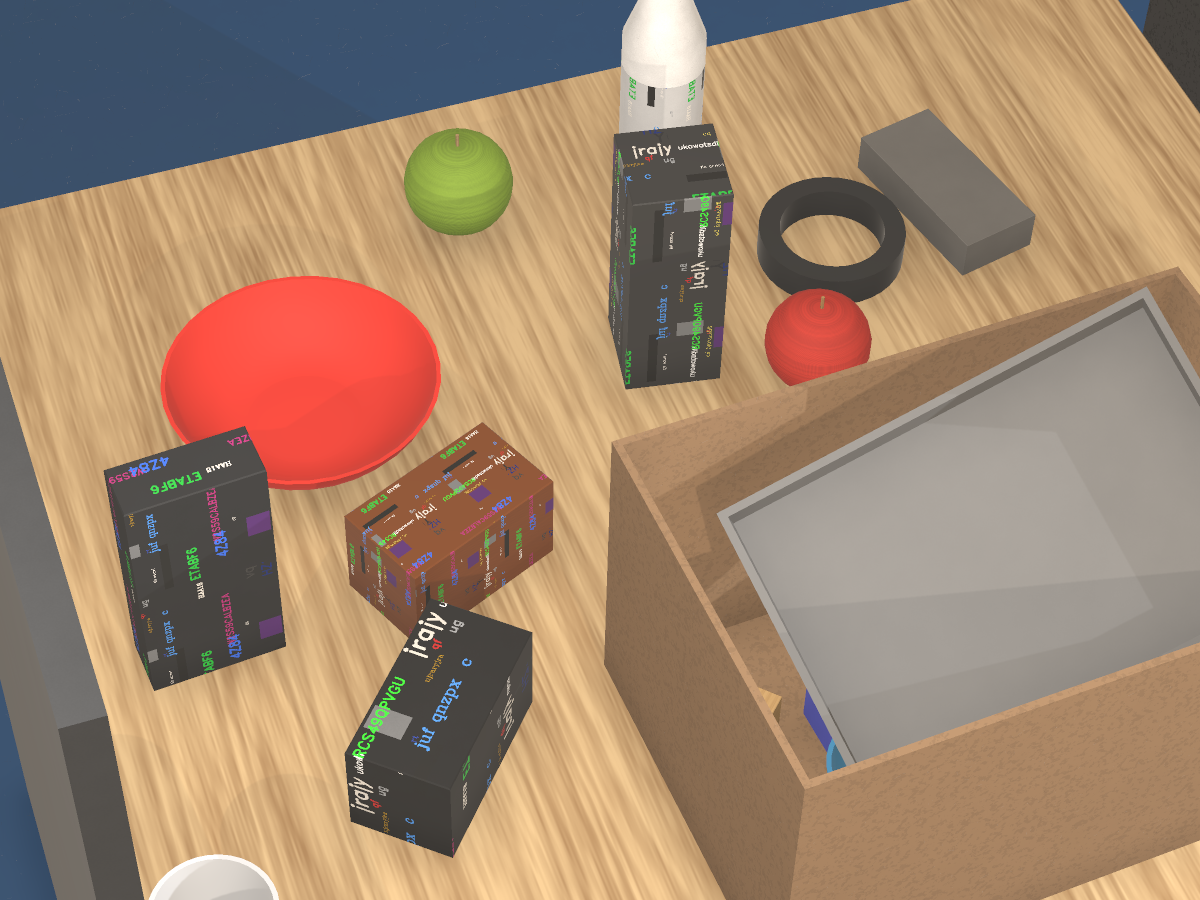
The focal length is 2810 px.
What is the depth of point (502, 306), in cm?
200.3
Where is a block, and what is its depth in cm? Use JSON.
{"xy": [946, 191], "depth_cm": 204.3}
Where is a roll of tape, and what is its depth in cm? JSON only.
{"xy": [835, 203], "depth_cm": 206.0}
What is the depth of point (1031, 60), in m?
2.184
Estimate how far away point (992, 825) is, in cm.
159.7
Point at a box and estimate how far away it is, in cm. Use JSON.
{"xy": [669, 254], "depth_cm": 185.8}
